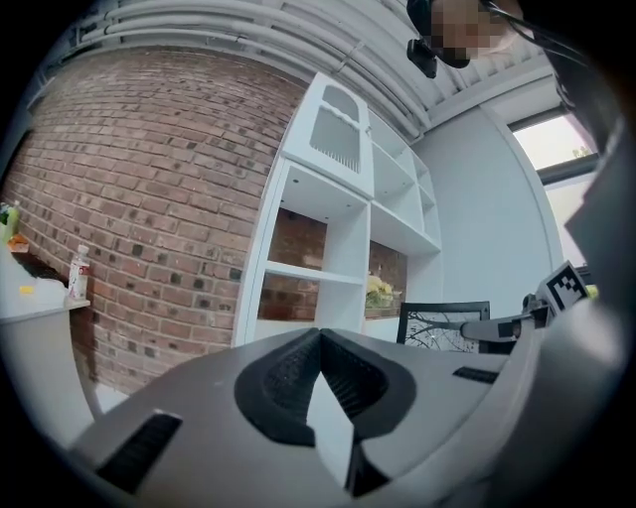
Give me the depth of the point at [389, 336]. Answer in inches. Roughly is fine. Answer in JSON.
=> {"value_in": 29}
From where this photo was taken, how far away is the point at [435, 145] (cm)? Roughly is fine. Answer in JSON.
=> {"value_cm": 115}
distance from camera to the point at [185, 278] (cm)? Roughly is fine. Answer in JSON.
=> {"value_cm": 41}
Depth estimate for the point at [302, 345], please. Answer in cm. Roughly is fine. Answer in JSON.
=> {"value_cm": 8}
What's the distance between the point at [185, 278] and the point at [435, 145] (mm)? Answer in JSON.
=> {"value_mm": 2240}
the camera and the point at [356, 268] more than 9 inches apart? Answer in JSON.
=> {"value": true}
